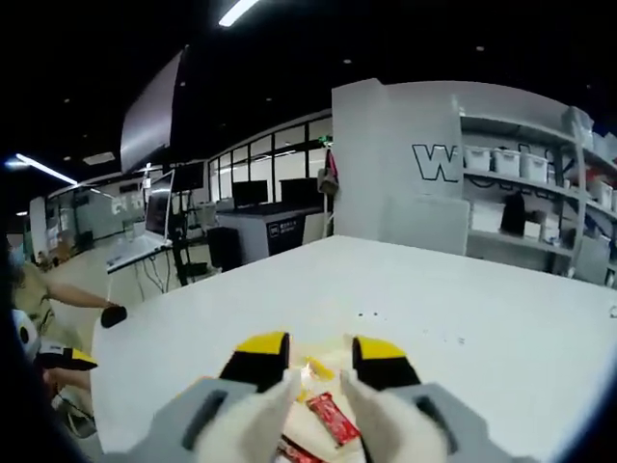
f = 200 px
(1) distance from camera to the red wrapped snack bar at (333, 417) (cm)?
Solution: Roughly 17.8 cm
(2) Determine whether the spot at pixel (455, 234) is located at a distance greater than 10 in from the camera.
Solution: Yes
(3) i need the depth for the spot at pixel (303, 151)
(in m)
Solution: Roughly 3.653 m
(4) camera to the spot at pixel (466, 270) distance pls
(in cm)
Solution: Roughly 60.3 cm
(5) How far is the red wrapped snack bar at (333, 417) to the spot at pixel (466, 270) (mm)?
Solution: Roughly 686 mm
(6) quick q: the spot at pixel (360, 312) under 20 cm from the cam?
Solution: No
